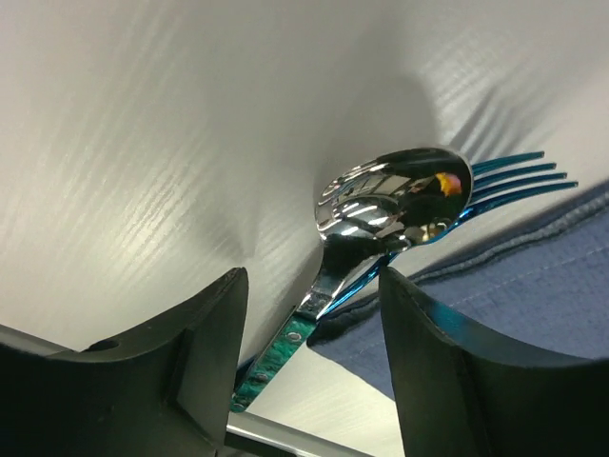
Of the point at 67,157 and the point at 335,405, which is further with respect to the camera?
the point at 335,405

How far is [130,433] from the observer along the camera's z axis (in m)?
0.061

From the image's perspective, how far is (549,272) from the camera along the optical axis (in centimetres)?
14.6

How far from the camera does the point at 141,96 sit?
10.8cm

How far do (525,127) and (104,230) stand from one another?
15.2cm

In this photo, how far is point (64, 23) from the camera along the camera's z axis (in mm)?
95

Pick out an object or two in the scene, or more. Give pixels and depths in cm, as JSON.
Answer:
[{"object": "blue fork", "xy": [521, 173], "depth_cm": 11.9}, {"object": "shiny spoon", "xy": [396, 195], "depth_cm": 11.2}, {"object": "handle", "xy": [275, 357], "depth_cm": 18.9}]

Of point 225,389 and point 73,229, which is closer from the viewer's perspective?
point 225,389

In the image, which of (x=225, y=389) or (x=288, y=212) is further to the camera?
(x=288, y=212)

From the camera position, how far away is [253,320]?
7.12 inches

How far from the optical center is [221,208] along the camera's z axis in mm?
135

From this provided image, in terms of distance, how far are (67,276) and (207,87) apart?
0.383 feet

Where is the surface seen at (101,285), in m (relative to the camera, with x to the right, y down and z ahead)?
(-0.095, 0.025, 0.168)

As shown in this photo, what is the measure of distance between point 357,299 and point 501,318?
0.222 ft

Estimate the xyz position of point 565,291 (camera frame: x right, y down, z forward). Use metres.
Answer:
(0.107, 0.026, 0.154)

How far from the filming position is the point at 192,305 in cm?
10.2

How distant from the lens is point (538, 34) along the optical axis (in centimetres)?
9.2

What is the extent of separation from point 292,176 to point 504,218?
7.7 cm
